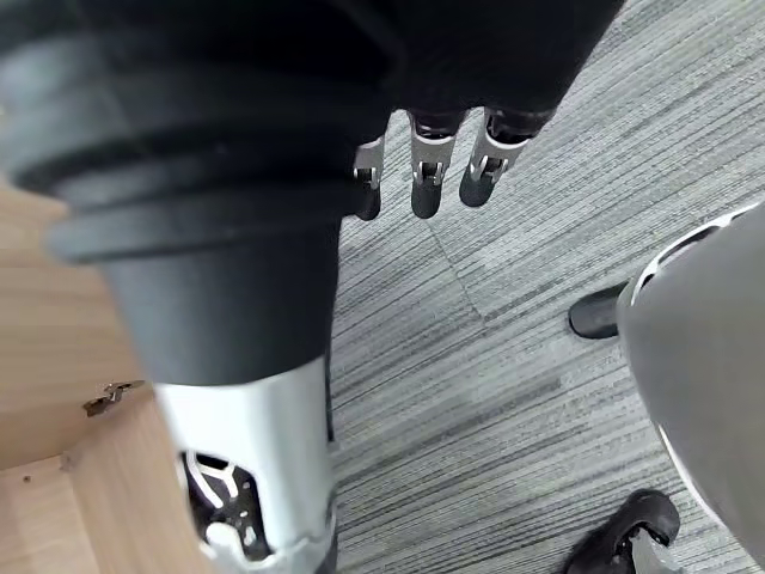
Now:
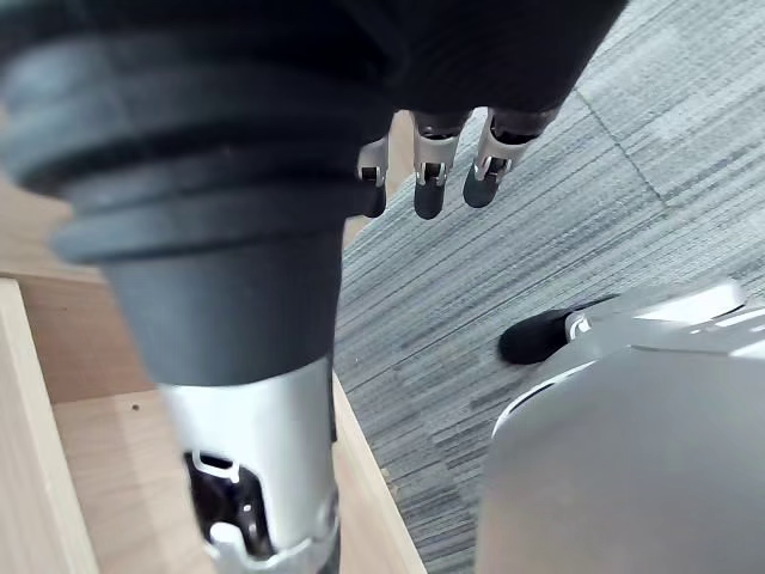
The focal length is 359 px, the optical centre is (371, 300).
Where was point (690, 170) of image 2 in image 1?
[505, 297]
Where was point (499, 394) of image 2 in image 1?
[354, 477]
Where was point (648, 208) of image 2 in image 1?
[472, 326]
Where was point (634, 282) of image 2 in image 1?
[458, 390]
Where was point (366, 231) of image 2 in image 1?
hidden
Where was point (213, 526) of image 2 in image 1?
on the gripper
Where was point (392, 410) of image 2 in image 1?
hidden
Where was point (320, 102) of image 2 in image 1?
on the gripper
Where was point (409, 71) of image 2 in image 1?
on the gripper
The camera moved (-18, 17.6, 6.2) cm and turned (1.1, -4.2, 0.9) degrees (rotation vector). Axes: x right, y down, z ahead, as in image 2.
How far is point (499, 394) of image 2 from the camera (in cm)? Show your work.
Match in image 1: (354, 477)
Lens distortion: small
Corrected for the turn = (354, 477) rotated by (-1.1, 4.2, -0.9) degrees = (383, 486)
Parallax in x = 383 − 499 = -116 px
Pixels from centre = 383 − 371 = 12 px
Depth = (focal length × move right − pixels from centre × move ahead) / parallax = (359 × (-18) − 12 × 6.2) / (-116) = (-6462 − 74.4) / (-116) = -6536.4 / (-116) = 56.3 cm
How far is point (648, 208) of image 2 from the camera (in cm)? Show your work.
Match in image 1: (472, 326)
Lens distortion: small
Corrected for the turn = (472, 326) rotated by (-1.1, 4.2, -0.9) degrees = (502, 332)
Parallax in x = 502 − 648 = -146 px
Pixels from centre = 502 − 371 = 131 px
Depth = (focal length × move right − pixels from centre × move ahead) / parallax = (359 × (-18) − 131 × 6.2) / (-146) = (-6462 − 812.2) / (-146) = -7274.2 / (-146) = 49.8 cm
